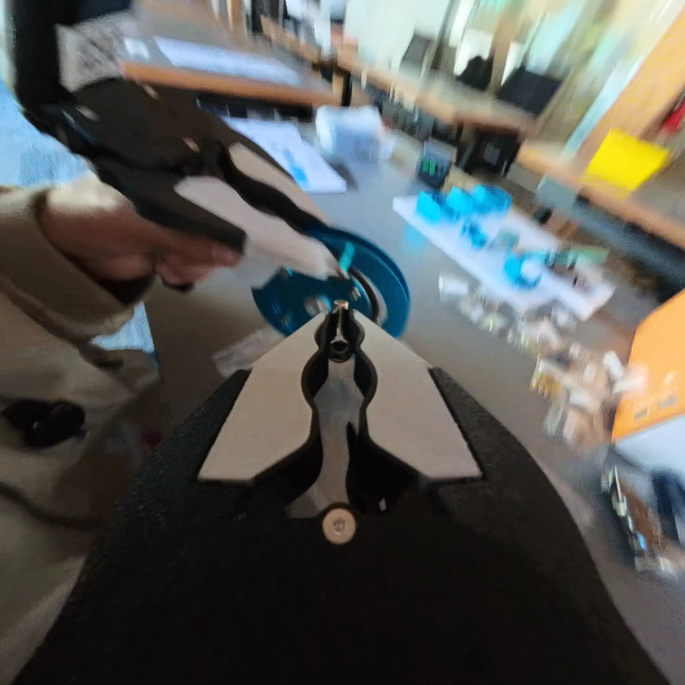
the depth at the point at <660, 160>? Approximately 102.8 centimetres.
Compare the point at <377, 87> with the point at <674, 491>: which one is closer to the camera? The point at <674, 491>.
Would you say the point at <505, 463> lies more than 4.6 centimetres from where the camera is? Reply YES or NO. YES.
